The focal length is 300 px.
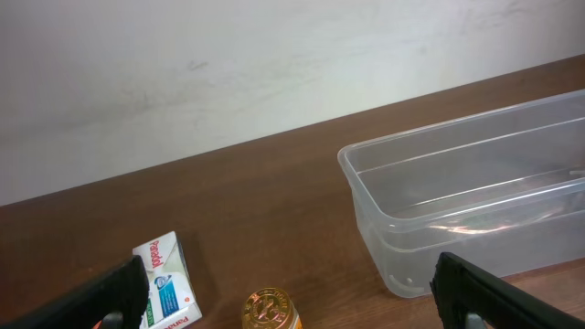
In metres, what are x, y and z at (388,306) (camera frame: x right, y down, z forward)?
(0.082, 0.123, 0.257)

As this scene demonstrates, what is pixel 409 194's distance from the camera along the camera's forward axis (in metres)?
0.343

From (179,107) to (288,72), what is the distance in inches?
8.78

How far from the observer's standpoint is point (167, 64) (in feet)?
1.768

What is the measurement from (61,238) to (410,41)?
0.713 meters

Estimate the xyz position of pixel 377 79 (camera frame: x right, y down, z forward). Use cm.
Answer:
(17.7, -18.1, 62.2)

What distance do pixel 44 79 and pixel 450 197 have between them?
67.1 centimetres

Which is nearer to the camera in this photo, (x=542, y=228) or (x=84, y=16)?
(x=542, y=228)

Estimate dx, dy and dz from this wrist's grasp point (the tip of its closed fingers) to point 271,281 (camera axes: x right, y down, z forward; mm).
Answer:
(-21, 86, 209)

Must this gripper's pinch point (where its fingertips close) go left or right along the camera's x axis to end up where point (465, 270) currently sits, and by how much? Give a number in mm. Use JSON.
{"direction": "right", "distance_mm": 48}

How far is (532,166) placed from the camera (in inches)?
13.58

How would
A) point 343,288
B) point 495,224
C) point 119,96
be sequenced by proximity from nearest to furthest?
point 495,224
point 343,288
point 119,96

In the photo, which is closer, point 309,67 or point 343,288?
point 343,288

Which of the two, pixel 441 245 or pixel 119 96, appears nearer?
pixel 441 245

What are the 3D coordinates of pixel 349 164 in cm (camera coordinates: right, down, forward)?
(5.3, 0.0, 28.0)

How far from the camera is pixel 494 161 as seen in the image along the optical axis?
0.337 metres

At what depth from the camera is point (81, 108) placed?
545 mm

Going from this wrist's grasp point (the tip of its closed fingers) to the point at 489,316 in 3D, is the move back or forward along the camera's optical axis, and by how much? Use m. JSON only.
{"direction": "back", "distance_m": 0.025}

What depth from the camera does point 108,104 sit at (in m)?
0.551

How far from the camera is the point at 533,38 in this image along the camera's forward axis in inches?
25.29

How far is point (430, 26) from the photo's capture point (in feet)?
1.942

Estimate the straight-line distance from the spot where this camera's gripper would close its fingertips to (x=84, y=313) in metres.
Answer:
0.055

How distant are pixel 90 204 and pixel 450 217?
572 millimetres

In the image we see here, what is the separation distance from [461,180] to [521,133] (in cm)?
7.9

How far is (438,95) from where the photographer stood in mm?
641

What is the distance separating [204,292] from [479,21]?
705mm

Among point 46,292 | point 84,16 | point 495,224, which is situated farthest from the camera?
point 84,16
